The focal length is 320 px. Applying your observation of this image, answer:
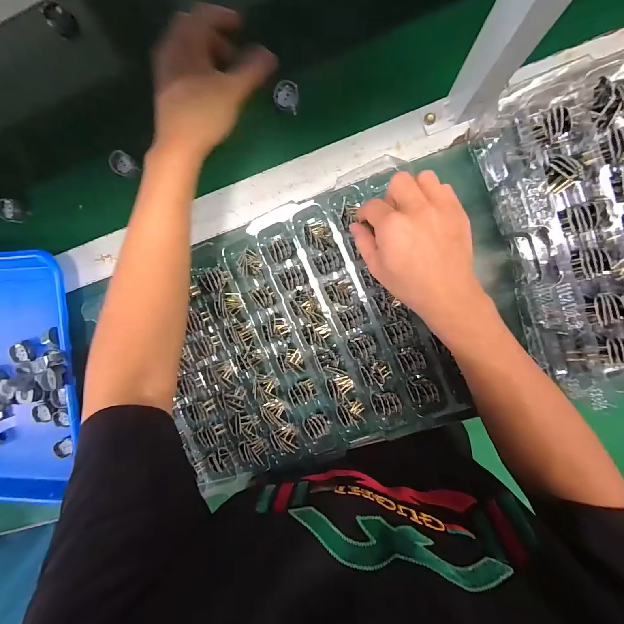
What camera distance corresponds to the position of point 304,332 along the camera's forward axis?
37.2cm

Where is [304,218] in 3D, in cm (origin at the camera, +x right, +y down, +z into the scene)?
(-0.8, -10.4, 35.9)

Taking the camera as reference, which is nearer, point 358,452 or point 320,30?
point 358,452

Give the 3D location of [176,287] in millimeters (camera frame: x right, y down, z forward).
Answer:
(-131, -24, 312)

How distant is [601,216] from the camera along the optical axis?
27.4 cm

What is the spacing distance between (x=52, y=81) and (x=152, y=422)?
1024 millimetres

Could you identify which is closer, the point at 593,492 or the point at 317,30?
the point at 593,492

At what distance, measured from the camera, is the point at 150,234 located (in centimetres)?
29.1

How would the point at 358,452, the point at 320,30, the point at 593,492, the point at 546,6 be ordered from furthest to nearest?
the point at 320,30
the point at 358,452
the point at 593,492
the point at 546,6

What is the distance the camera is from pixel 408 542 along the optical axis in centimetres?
23.3

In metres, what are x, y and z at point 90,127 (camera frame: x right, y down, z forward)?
(-0.620, -0.515, 0.902)

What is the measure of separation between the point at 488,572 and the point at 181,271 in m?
0.347

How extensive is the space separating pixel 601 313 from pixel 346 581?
1.023 feet

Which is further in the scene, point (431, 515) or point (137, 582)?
point (431, 515)

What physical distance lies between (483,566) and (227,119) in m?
0.431

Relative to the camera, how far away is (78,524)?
0.693 feet

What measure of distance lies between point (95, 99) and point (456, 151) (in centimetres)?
99.4

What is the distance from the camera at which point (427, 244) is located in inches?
9.85

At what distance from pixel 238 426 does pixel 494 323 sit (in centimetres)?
29.9

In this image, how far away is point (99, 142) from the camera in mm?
927

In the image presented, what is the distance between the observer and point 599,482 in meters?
0.258

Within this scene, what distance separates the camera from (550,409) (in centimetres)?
26.9

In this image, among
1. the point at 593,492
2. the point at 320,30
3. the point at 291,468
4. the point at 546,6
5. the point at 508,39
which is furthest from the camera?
the point at 320,30
